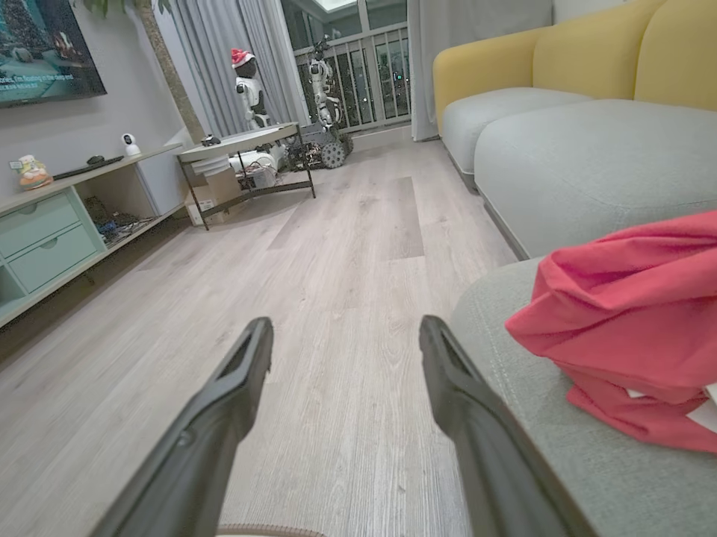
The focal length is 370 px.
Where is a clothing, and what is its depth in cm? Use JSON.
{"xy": [674, 308], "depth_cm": 22.6}
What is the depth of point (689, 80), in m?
1.094
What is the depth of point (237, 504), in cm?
65.5
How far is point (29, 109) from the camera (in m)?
1.809
